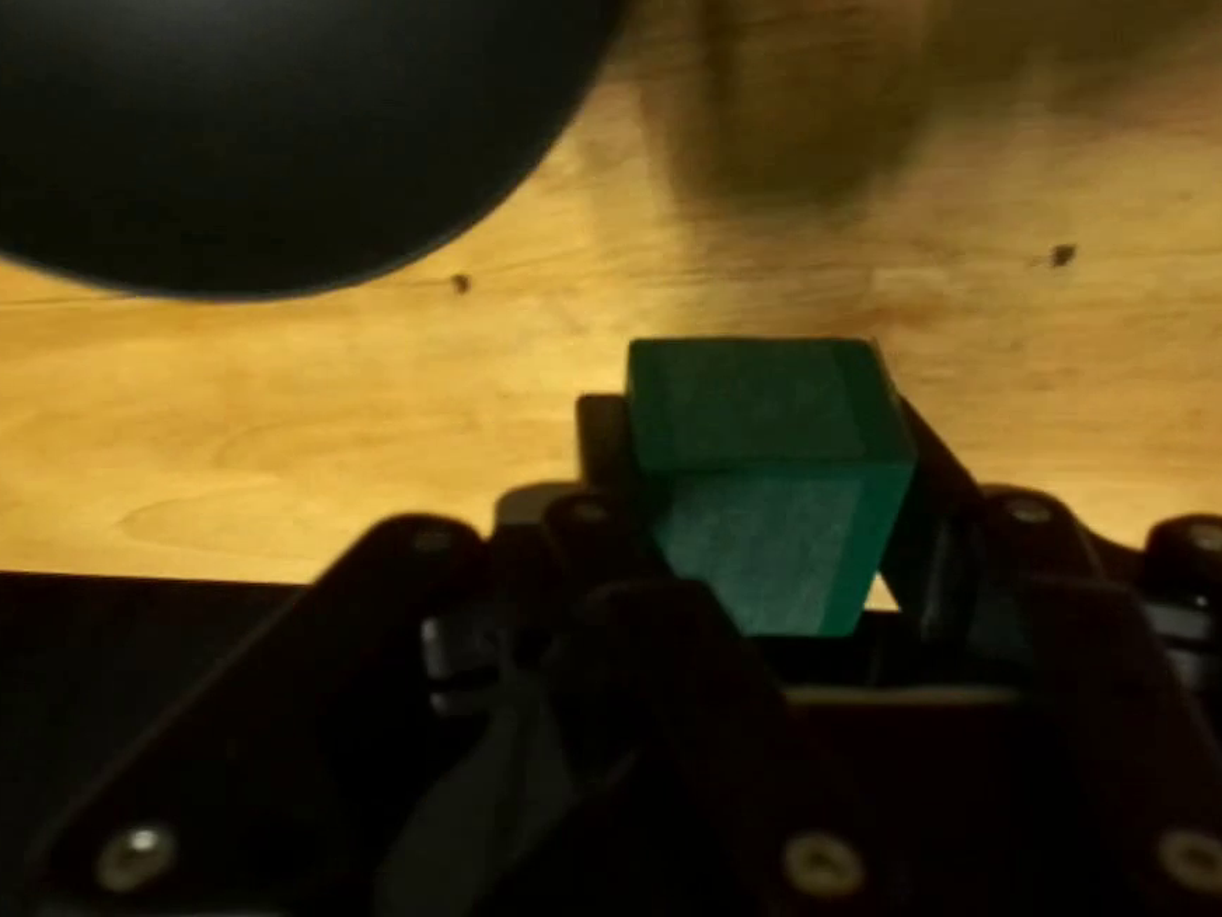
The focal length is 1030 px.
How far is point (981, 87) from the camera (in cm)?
18.9
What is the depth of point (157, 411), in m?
0.310
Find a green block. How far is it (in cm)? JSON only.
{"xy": [770, 438], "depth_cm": 14.2}
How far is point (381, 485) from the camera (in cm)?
31.4
